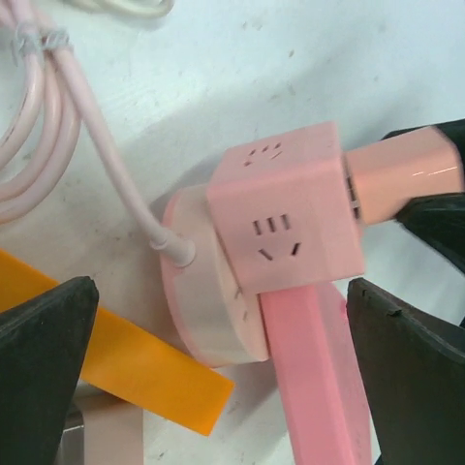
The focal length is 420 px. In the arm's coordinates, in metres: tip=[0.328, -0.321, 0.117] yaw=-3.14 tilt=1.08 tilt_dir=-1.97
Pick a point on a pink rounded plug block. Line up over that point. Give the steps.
Pink rounded plug block: pixel (214, 312)
Spot straight below the gripper: (161, 280)
Gap right in the image ≈ 0.019 m
Gap up in the image ≈ -0.014 m
Image right, in the arm's axes = (cos(yaw), sin(yaw)) = (cos(-3.14), sin(-3.14)) = (-1.000, -0.002)
Image up, in the arm's axes = (-sin(yaw), cos(yaw)) = (0.002, -1.000)
Move = gap right * image right + gap up * image up = 0.019 * (-1.000, -0.002) + (-0.014) * (0.002, -1.000) = (-0.019, 0.014) m
Goal = tip + move = (0.328, -0.321) + (-0.019, 0.014) = (0.309, -0.307) m
Distance to move = sqrt((-0.019)^2 + 0.014^2) = 0.024 m
Already lined up (within 0.02 m)? 0.024 >= 0.02, so no
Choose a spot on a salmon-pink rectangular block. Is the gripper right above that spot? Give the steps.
Salmon-pink rectangular block: pixel (280, 205)
Spot straight below the gripper: (161, 280)
Gap right in the image ≈ 0.033 m
Gap up in the image ≈ 0.032 m
Image right, in the arm's axes = (cos(yaw), sin(yaw)) = (cos(-3.14), sin(-3.14)) = (-1.000, -0.002)
Image up, in the arm's axes = (-sin(yaw), cos(yaw)) = (0.002, -1.000)
Move = gap right * image right + gap up * image up = 0.033 * (-1.000, -0.002) + 0.032 * (0.002, -1.000) = (-0.033, -0.032) m
Goal = tip + move = (0.328, -0.321) + (-0.033, -0.032) = (0.295, -0.353) m
Distance to move = sqrt((-0.033)^2 + (-0.032)^2) = 0.046 m
Lined up (within 0.02 m)? 0.046 >= 0.02, so no
